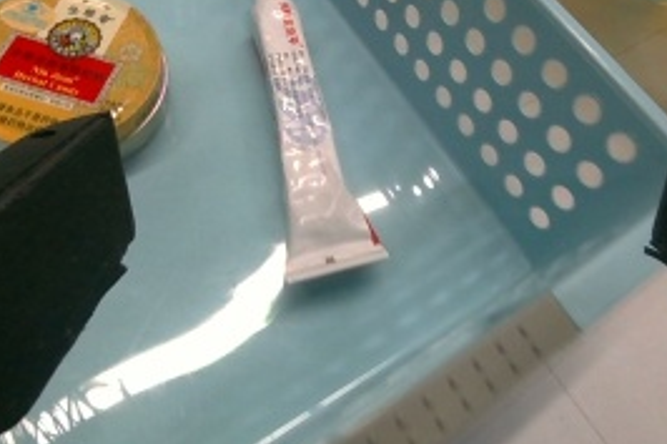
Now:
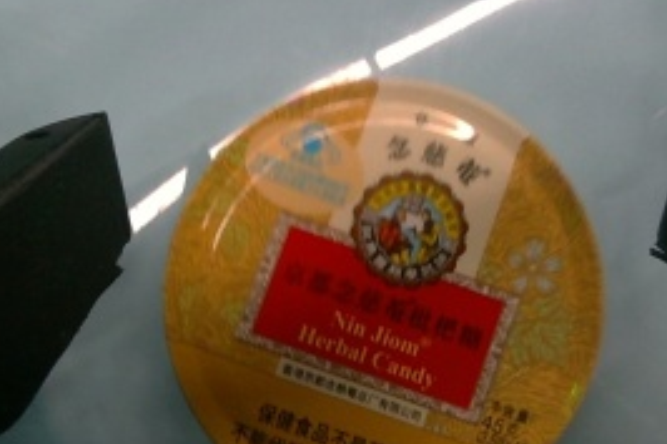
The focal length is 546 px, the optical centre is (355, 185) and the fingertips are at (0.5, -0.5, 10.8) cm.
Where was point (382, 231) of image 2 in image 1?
[61, 38]
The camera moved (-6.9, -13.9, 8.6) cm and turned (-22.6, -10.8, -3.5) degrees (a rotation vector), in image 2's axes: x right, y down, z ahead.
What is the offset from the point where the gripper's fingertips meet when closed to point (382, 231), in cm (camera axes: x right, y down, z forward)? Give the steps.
In image 1: (61, 38)
Lens distortion: small
With the camera's turn undone = (61, 38) rotated by (22.6, 10.8, 3.5) degrees = (155, -228)
Shift in y = -228 − 231 = -459 px
Pixels from centre = -228 − 185 = -413 px
Depth = (focal length × move down − pixels from centre × move ahead) / shift = (546 × (-13.9) − (-413) × 8.6) / (-459) = (-7589.4 − (-3551.8)) / (-459) = -4037.6 / (-459) = 8.8 cm
Right of the camera = (x − centre x) × depth / focal length = (382 − 355) × 8.8 / 546 = 0.4 cm
Down from the camera = (y − centre y) × depth / focal length = (231 − 185) × 8.8 / 546 = 0.7 cm
Offset = (right, down, depth) − fingertips = (0.4, 0.7, 8.8) − (0.5, -0.5, 10.8) = (-0.1, 1.2, -2.0) cm
If I closed now, would that point be between the fingertips? yes
